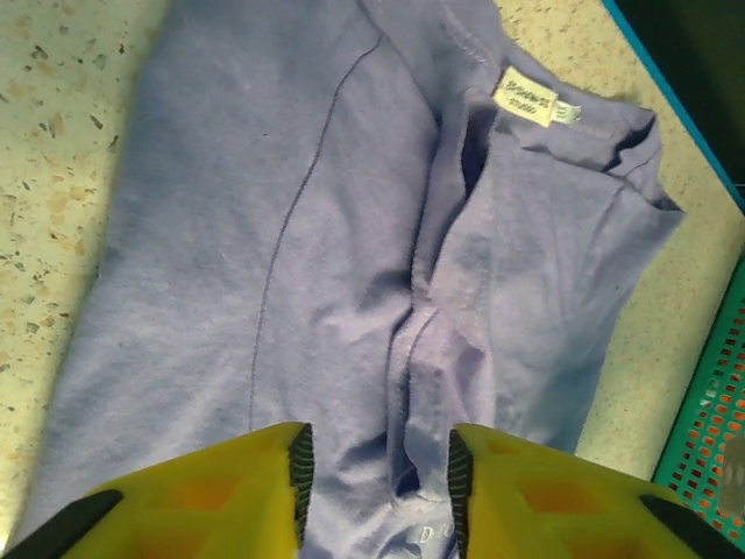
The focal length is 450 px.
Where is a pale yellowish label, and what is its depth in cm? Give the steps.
Location: (518, 96)
Edge pixels: (519, 115), (534, 82)
Size in pixels = sqrt((534 - 519)**2 + (115 - 82)**2) = 36 px
Actual size ~ 1.8 cm
Depth = focal length * actual size / size in pixels = 450 * 1.8 / 36 = 22.5 cm
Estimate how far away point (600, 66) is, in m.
0.246
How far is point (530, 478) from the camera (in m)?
0.068
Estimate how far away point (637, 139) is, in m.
0.283
